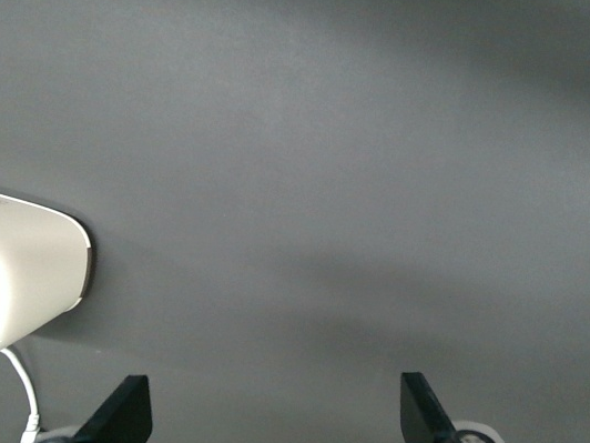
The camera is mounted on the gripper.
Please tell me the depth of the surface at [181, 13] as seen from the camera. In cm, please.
51.2 cm

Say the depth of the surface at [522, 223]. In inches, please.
20.9 in

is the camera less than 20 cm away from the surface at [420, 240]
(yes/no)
no

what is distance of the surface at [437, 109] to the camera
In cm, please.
51.3 cm

